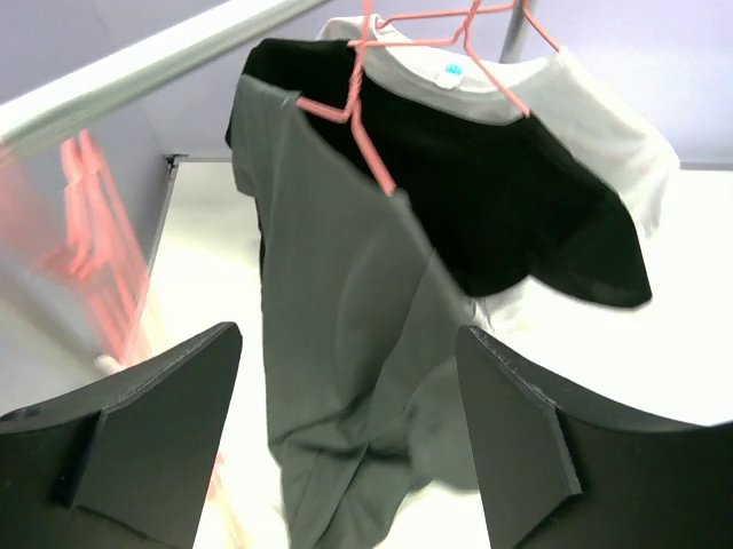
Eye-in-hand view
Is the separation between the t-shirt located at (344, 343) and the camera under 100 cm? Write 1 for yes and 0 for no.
1

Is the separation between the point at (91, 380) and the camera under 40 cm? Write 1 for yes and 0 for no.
1

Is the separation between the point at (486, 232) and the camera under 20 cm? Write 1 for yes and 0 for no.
0

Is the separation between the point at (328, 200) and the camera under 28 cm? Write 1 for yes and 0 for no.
0

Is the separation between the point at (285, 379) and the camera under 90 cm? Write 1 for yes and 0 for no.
1

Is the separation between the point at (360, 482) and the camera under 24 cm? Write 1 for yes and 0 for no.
0

